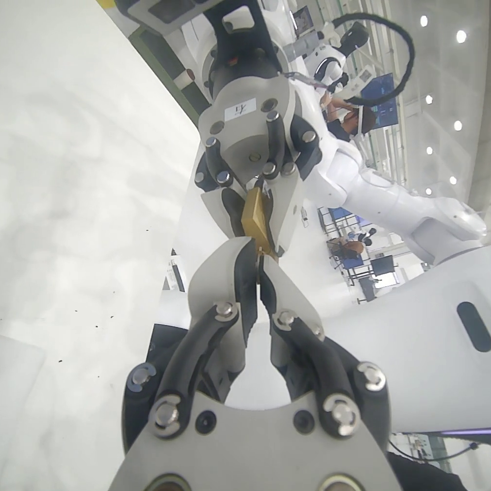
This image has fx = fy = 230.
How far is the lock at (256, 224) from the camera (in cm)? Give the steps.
Actual span ≈ 1.4 cm
Edge pixels: (243, 228), (267, 222)
Apparent span = √((267 - 243)² + (228 - 222)²) = 25 px
Distance = focal length × actual span / apparent span = 230 × 1.4 / 25 = 12.9 cm
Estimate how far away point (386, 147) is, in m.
5.016
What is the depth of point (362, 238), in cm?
536.5
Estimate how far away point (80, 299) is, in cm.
25.5
